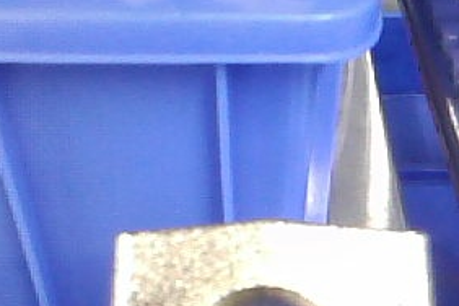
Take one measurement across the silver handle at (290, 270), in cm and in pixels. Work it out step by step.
Physical size ~ 4.6 cm
Endpoints: (114, 273), (429, 268)
Apparent size = sqrt((429 - 114)**2 + (273 - 268)**2) = 315 px
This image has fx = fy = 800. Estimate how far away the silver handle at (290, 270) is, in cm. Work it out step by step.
Depth = focal length * physical size / apparent size = 800 * 4.6 / 315 = 11.7 cm
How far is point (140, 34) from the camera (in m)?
0.212
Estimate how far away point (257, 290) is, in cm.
10.9
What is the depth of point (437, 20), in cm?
54.5
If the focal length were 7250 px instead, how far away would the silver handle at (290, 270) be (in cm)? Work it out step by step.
Depth = focal length * physical size / apparent size = 7250 * 4.6 / 315 = 105.9 cm
